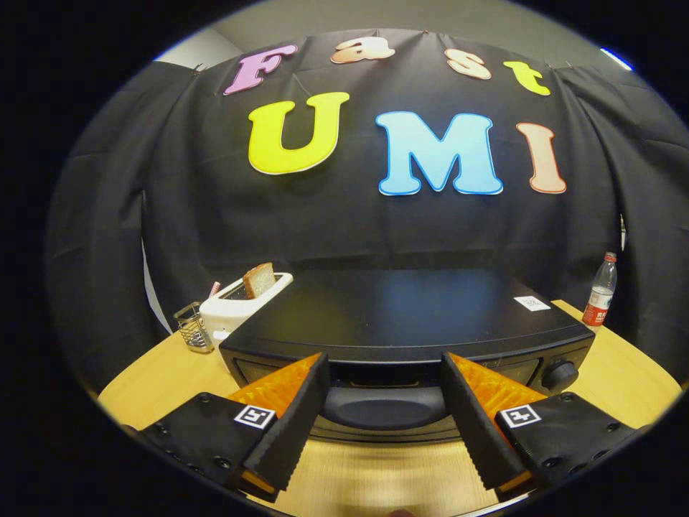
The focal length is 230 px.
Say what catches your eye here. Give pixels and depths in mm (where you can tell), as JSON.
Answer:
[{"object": "plastic bottle", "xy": [601, 290]}, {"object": "black toaster oven", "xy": [412, 315], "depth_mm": 192}, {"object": "wooden table", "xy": [146, 388]}, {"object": "small wire basket", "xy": [194, 328]}, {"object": "small white sticker", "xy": [532, 303], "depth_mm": 176}, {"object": "white pop-up toaster", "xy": [234, 308], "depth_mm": 298}]

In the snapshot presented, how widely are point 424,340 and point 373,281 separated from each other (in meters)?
0.150

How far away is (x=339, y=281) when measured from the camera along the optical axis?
309 millimetres

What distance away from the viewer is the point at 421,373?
0.126 m

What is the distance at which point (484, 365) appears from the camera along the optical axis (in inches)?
4.58

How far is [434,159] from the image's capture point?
0.518m

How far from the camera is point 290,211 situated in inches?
23.14

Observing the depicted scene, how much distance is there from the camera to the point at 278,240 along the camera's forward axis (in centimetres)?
60.6

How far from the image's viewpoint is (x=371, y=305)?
8.76 inches

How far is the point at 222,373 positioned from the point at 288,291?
0.850 ft

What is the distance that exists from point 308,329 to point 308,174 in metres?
0.503

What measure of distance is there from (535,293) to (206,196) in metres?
0.833

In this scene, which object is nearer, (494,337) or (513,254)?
(494,337)

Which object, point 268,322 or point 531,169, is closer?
point 268,322

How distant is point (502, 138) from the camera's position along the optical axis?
1.550 ft

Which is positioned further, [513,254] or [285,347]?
[513,254]

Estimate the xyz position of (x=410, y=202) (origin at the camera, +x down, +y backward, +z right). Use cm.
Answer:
(-16.1, -54.7, 16.0)

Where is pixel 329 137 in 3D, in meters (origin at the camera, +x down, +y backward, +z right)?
(-0.369, -0.541, -0.056)
